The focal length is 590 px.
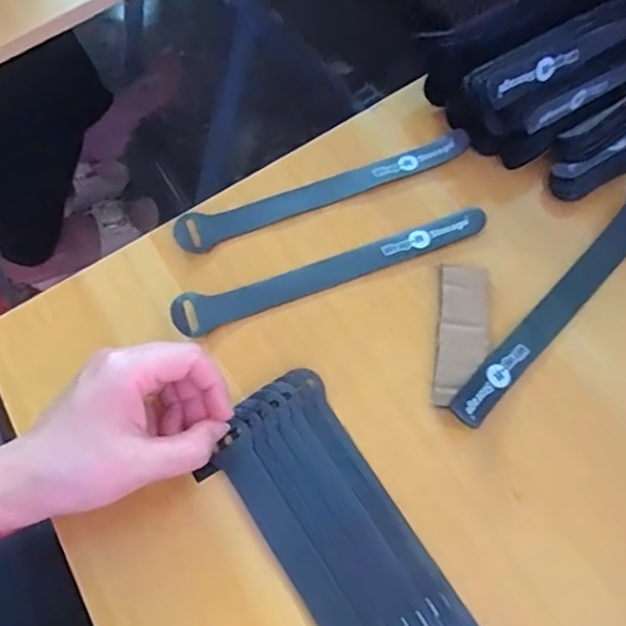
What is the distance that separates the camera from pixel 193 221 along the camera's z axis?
383mm

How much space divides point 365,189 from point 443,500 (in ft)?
0.663

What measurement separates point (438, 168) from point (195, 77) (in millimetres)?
702

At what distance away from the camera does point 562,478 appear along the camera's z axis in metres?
0.313

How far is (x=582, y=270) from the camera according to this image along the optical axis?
36.1 cm

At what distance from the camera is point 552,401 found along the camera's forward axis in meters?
0.328

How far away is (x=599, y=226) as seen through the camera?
372mm

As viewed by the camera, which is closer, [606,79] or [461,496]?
[461,496]

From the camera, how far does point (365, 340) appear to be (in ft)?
1.134

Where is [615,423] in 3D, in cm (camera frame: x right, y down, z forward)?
(16.5, 6.0, 32.4)

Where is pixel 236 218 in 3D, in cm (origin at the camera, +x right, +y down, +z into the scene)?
(-5.0, -6.2, 38.8)

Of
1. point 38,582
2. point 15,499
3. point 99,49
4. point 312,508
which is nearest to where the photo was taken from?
point 15,499

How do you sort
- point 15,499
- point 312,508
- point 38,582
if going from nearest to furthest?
point 15,499, point 312,508, point 38,582

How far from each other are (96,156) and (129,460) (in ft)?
2.853

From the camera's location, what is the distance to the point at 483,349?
1.098ft

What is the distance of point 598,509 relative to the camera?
30.7 cm

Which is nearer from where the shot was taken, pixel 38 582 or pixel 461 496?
pixel 461 496

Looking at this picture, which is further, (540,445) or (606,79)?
(606,79)

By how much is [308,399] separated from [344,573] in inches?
3.59

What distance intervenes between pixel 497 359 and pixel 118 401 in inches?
8.00

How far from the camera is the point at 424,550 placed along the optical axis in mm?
298

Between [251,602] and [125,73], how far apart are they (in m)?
0.884

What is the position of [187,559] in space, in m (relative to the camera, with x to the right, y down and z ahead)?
(-0.067, 0.131, 0.314)
